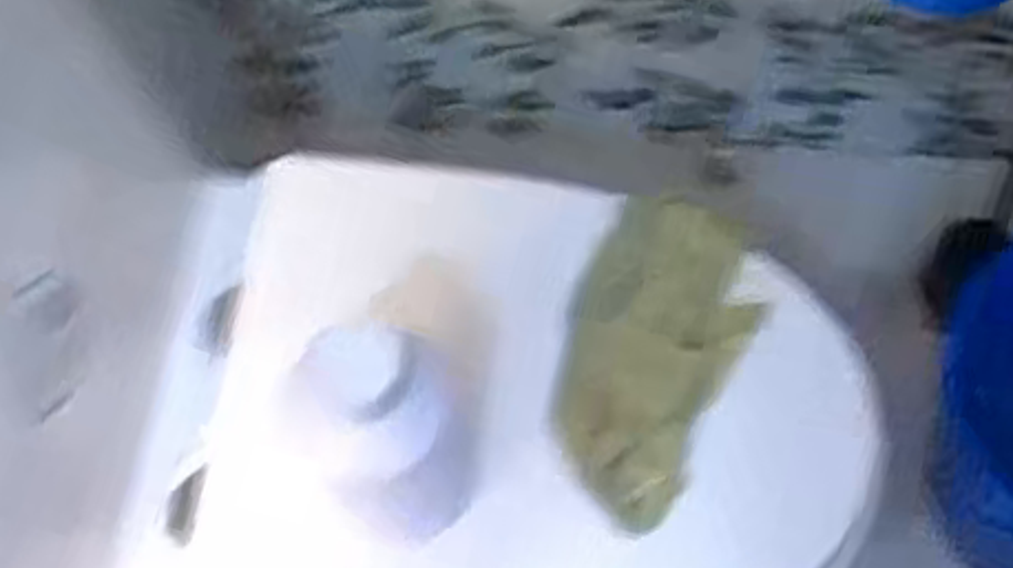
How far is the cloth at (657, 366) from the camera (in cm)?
87.0
